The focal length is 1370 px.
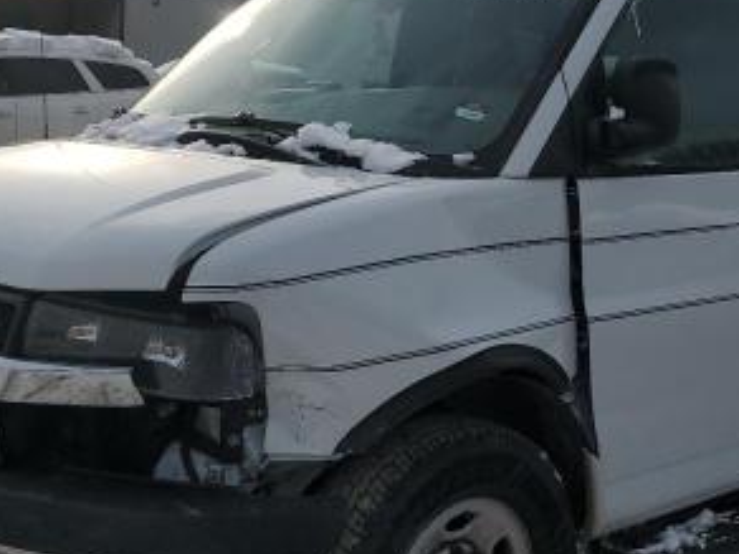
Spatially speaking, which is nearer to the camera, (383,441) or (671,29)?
(383,441)

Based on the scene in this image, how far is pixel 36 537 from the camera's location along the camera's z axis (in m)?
3.04

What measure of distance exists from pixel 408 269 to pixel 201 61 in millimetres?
1661

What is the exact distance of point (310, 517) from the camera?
9.99 feet

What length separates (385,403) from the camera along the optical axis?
3211 millimetres

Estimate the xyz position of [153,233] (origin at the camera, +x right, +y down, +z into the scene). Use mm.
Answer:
(-480, -97, 3137)

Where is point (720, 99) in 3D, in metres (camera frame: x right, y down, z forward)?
(1.06, -0.54, 4.07)

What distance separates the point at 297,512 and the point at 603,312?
110 centimetres

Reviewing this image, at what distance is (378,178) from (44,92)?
1294 cm

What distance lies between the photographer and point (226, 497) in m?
3.05

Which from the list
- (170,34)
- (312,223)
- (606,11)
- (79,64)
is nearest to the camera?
(312,223)

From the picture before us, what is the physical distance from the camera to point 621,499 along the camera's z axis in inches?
151

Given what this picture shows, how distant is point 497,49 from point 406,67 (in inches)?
11.3

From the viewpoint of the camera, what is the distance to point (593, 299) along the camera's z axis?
366cm

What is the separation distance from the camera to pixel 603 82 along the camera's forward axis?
3694mm

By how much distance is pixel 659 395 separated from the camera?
3861mm

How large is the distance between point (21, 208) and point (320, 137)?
781 millimetres

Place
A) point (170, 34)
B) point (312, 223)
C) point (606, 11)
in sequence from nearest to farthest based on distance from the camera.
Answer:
point (312, 223), point (606, 11), point (170, 34)

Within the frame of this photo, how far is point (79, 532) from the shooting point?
301 cm

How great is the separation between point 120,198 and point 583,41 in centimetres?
131

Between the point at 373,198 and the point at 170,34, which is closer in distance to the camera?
the point at 373,198

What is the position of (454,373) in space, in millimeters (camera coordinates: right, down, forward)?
(206, 233, 3329)
